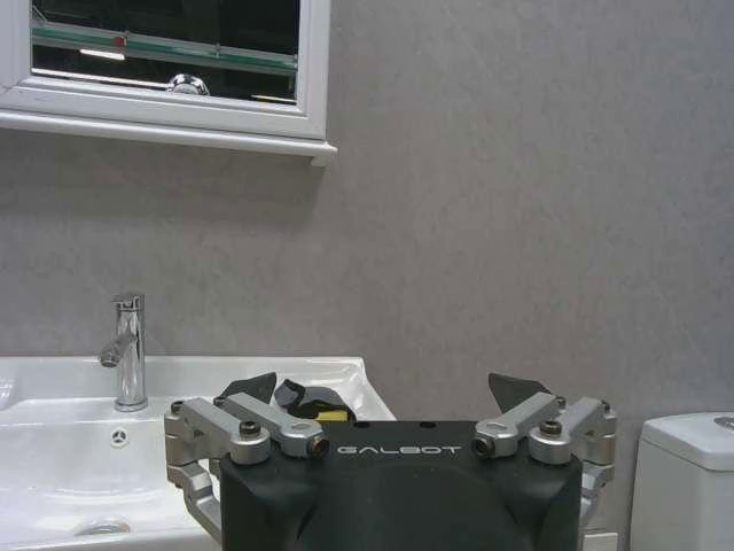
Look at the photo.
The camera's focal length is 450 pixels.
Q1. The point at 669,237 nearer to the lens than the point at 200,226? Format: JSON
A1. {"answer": false}

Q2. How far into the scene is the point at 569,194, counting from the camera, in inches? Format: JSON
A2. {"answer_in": 38}

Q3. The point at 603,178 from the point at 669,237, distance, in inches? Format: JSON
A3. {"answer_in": 9}

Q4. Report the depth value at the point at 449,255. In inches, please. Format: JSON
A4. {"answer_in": 36}

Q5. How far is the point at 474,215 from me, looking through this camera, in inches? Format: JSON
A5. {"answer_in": 36}

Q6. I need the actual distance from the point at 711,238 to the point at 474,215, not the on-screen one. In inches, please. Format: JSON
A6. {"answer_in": 24}

